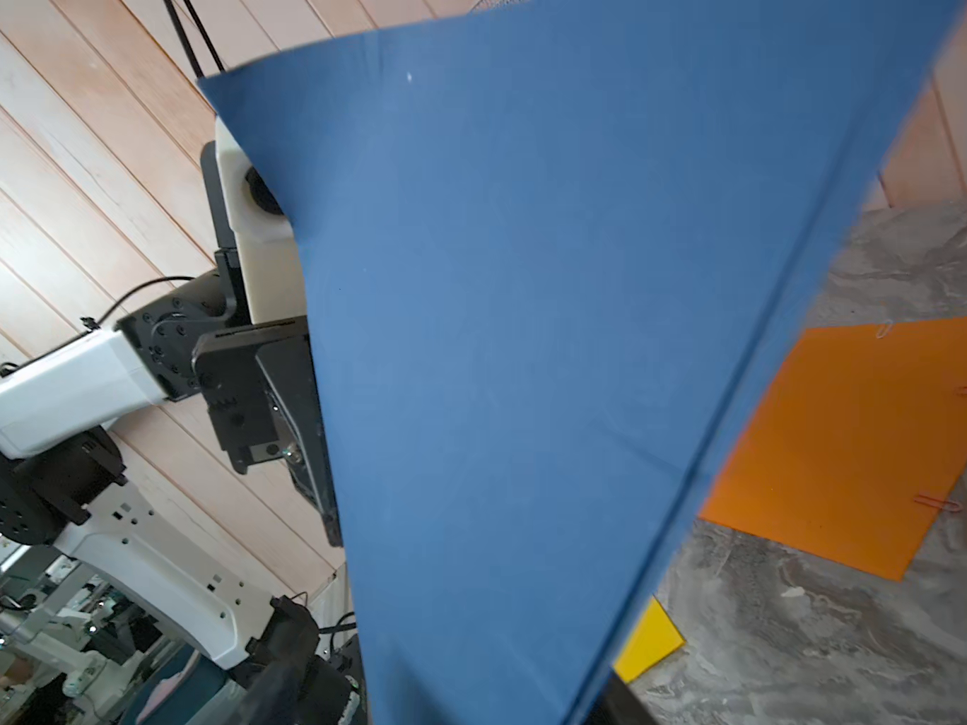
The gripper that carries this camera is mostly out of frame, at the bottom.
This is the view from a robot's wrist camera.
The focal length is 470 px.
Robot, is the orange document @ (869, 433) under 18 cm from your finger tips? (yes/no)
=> no
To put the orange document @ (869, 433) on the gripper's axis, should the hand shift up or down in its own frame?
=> down
